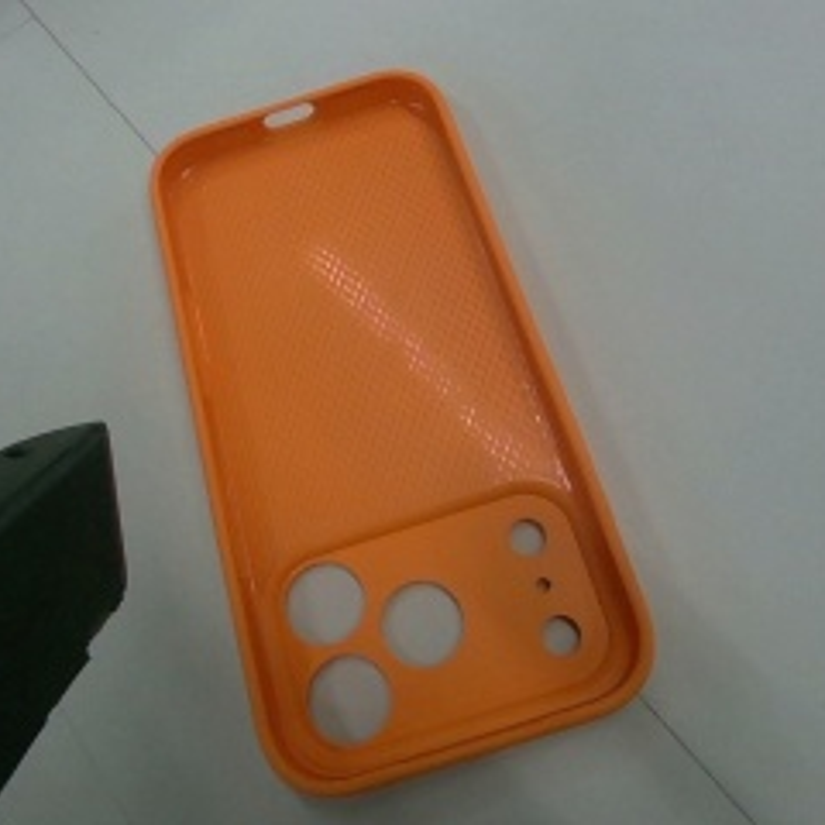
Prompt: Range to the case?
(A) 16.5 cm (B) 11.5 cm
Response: (A)

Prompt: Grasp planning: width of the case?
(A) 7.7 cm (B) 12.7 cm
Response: (A)

